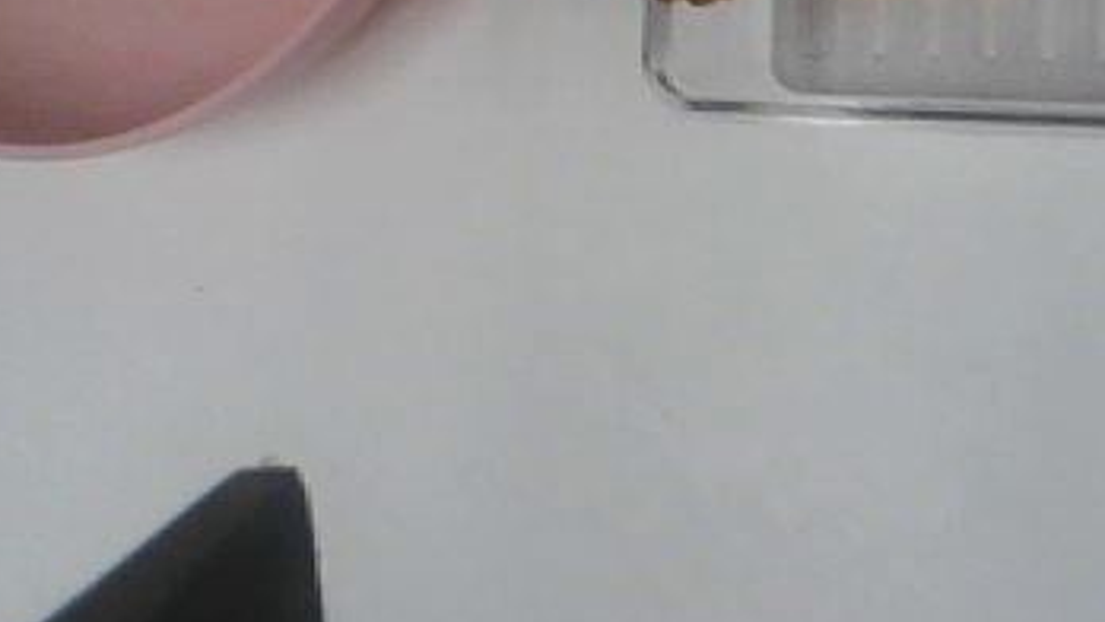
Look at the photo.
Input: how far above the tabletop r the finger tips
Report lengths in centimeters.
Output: 18.4 cm.
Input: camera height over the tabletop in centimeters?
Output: 30.0 cm.
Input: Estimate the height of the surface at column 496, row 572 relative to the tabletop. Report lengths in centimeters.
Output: 0.0 cm.
